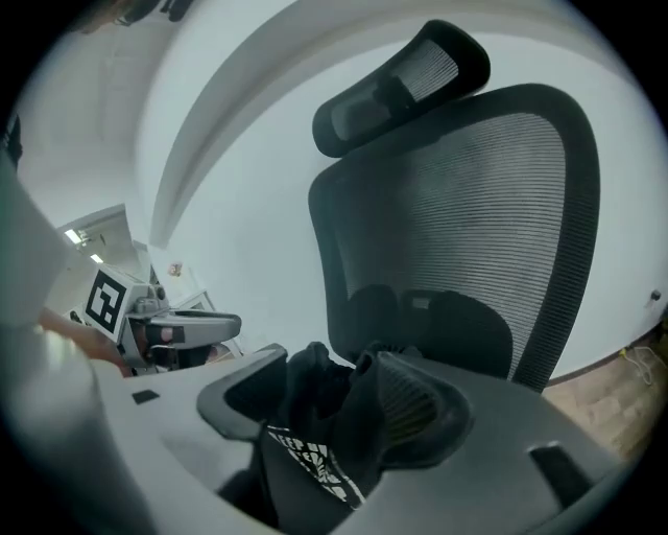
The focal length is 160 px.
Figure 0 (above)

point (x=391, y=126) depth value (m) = 0.218
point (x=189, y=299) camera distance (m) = 0.893
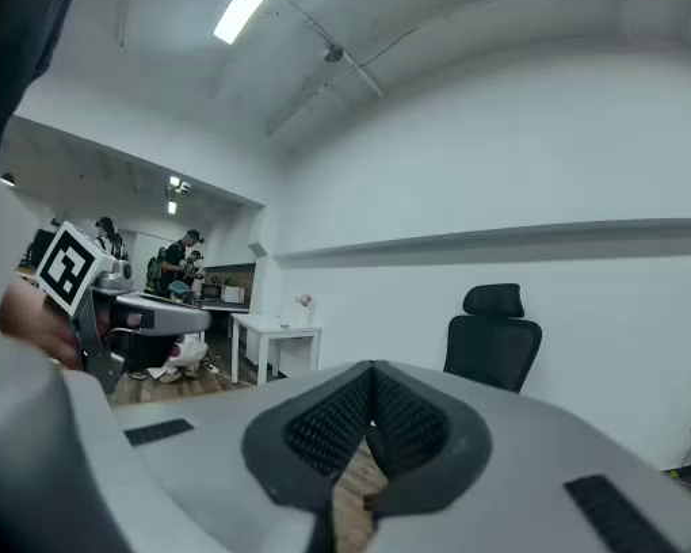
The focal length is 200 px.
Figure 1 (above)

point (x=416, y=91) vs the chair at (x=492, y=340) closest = chair at (x=492, y=340)
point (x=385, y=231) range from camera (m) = 1.324
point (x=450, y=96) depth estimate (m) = 1.051
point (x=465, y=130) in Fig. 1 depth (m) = 0.970
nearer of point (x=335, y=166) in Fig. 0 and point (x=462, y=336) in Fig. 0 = point (x=462, y=336) in Fig. 0
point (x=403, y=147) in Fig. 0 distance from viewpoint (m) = 0.204
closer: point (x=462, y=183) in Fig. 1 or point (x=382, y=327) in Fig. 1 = point (x=462, y=183) in Fig. 1
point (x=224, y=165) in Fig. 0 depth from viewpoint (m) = 0.485
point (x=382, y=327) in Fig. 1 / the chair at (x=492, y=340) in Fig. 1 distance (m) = 0.738
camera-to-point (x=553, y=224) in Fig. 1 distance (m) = 0.627
